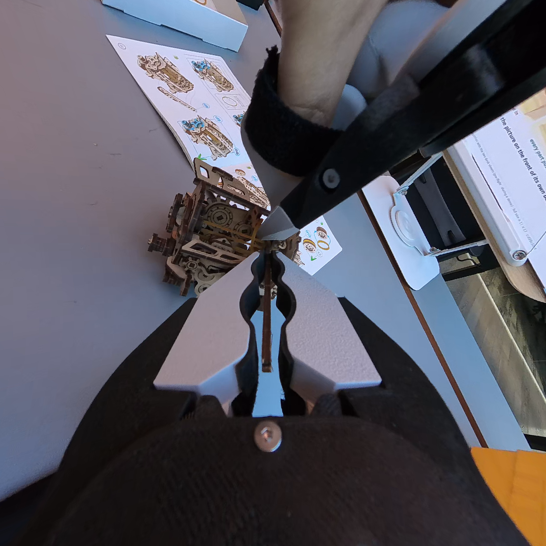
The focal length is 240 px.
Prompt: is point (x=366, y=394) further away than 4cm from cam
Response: yes

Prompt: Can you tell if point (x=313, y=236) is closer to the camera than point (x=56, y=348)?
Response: no

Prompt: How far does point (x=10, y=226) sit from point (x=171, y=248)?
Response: 9.6cm

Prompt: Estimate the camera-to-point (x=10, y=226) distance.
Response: 14.1cm

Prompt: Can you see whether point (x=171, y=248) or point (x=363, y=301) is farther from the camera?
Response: point (x=363, y=301)

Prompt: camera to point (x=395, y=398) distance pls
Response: 6.1cm

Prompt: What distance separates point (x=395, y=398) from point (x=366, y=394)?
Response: 0.7cm

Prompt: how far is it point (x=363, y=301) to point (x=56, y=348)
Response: 30.6cm

